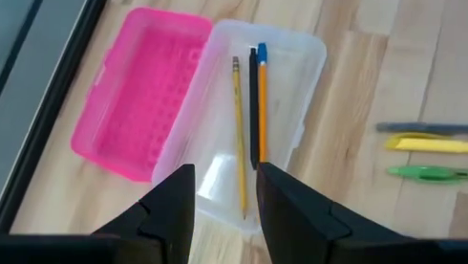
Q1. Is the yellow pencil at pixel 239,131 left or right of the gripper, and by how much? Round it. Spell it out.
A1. right four centimetres

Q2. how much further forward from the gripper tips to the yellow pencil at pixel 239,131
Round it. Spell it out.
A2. twenty-three centimetres

